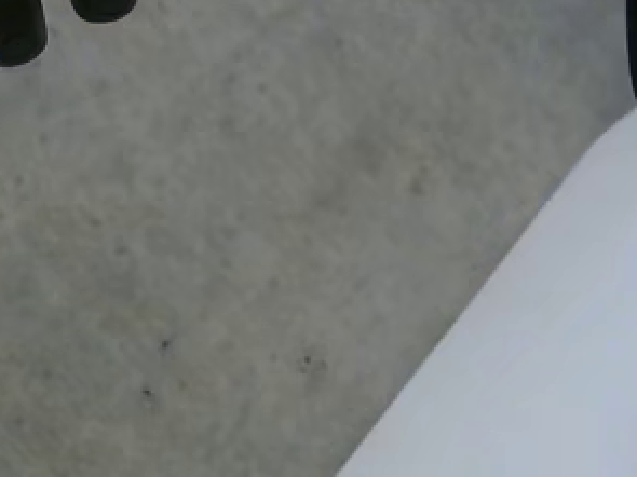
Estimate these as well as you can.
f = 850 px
measured depth of pixel [277, 117] (centimetres):
73.3
further back: pixel [439, 417] or pixel [622, 63]:
pixel [622, 63]
pixel [24, 238] distance from pixel [439, 417] (centimetres):
32.3
pixel [543, 216] distance from viewpoint (centimetres):
81.4
more distant: pixel [387, 368] or pixel [473, 396]:
pixel [387, 368]
